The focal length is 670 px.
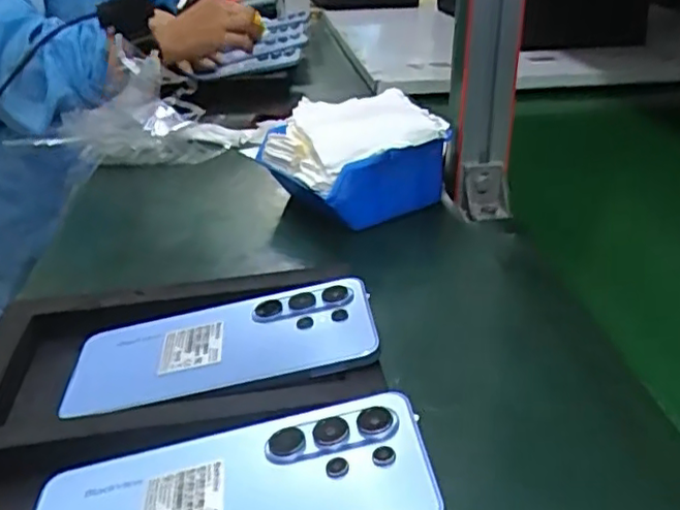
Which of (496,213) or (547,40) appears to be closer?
(496,213)

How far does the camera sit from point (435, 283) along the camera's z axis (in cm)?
47.7

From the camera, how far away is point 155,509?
0.28m

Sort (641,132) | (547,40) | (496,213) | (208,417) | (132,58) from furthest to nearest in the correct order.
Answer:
(641,132) → (547,40) → (132,58) → (496,213) → (208,417)

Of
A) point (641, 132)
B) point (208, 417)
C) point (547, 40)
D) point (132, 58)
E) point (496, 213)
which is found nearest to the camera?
point (208, 417)

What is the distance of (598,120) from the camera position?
3.369 feet

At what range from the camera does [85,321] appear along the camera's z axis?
416mm

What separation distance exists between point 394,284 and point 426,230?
83mm

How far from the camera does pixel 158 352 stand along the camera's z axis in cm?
38.1

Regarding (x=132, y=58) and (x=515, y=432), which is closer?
(x=515, y=432)

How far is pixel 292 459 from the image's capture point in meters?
0.29

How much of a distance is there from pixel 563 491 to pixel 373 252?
248 millimetres

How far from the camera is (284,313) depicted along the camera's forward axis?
1.267ft

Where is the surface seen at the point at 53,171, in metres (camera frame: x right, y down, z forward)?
(-0.423, -0.123, 0.985)

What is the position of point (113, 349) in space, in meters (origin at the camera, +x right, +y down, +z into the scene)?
(-0.133, 0.055, 0.391)

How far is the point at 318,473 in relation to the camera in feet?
0.91

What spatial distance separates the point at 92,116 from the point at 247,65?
1.136 ft

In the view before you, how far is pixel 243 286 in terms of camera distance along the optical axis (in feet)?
1.42

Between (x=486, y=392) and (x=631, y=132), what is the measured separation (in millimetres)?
851

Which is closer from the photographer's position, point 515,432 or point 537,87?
point 515,432

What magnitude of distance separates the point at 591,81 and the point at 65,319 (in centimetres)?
82.4

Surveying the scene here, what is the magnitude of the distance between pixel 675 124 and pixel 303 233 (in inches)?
30.16

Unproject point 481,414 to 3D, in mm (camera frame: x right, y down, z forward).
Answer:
(76, 86, 359)
